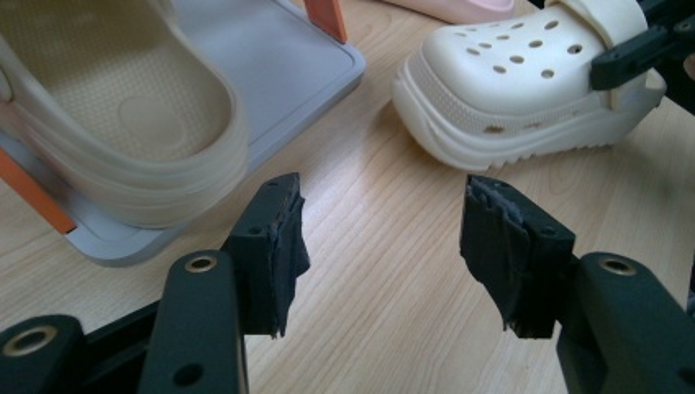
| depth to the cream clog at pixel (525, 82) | 22.7 centimetres. |
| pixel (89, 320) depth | 16.7 centimetres. |
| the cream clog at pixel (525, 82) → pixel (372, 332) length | 18.2 centimetres. |
